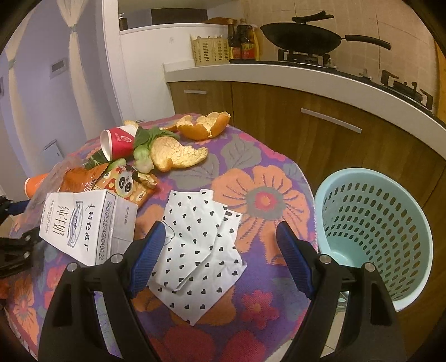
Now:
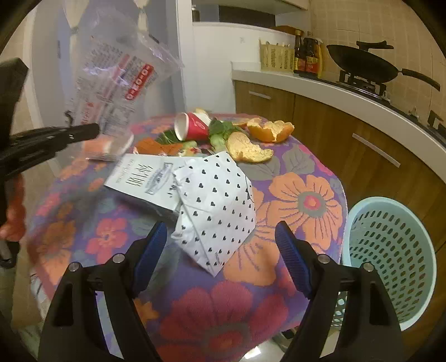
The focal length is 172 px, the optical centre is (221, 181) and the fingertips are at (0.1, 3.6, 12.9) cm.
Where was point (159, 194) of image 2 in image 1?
[79, 246]
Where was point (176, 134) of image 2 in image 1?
[105, 155]
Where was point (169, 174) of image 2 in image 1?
[81, 216]
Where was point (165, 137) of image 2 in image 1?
[94, 161]
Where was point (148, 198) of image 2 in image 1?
[71, 252]
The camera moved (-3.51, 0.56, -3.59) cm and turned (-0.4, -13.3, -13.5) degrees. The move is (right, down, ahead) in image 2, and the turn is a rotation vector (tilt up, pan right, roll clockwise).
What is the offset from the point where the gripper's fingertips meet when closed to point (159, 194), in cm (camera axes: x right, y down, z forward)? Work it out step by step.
Same point in image 1: (79, 246)
Lens distortion: too large to triangulate
Depth ≈ 14.5 cm
Right of the camera ≈ -5.5 cm
Down from the camera ≈ 1.2 cm
From the fingertips = (right, down, depth) - fingertips = (-5.5, 1.2, 14.5) - (0.1, 3.6, 12.9) = (-5.6, -2.4, 1.6) cm
Is that point where the fingertips would close? no
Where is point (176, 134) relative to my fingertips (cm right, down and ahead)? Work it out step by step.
Same point in image 1: (105, 155)
Lens distortion: too large to triangulate
Depth ≈ 30.8 cm
Right of the camera ≈ -8.5 cm
Down from the camera ≈ -8.8 cm
From the fingertips = (right, down, depth) - fingertips = (-8.5, -8.8, 30.8) - (0.1, 3.6, 12.9) = (-8.6, -12.4, 17.9) cm
Is that point where the fingertips would close? no
